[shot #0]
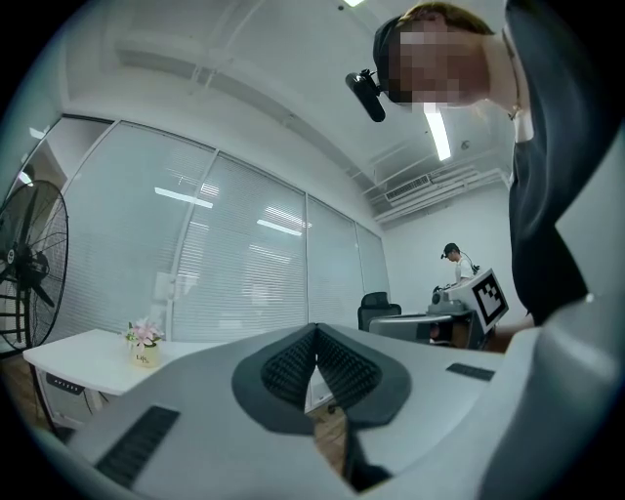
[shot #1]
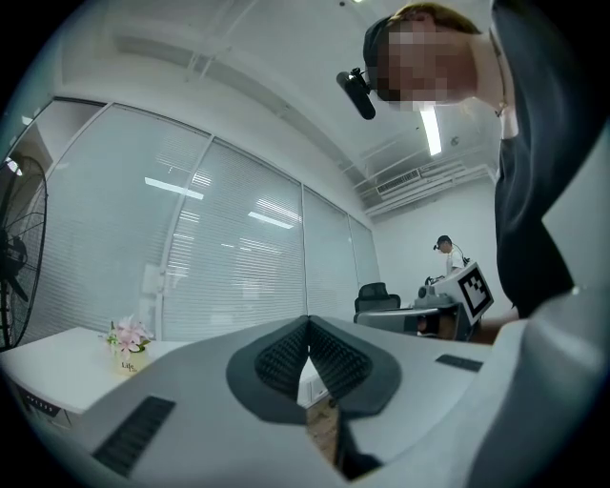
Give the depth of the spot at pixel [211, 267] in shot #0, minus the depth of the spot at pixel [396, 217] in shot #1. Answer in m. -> -2.02
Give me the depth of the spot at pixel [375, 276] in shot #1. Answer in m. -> 2.52
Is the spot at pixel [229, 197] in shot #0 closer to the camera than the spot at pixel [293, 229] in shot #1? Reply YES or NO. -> YES
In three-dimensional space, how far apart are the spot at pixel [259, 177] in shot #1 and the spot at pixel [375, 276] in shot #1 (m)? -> 2.49
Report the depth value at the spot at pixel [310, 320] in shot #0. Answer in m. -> 1.29
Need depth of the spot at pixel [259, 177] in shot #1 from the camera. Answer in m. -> 1.27
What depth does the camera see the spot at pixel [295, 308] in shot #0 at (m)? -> 1.24
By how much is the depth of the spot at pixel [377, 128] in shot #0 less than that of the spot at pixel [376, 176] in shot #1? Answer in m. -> 1.02
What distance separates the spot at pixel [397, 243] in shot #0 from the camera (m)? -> 2.91
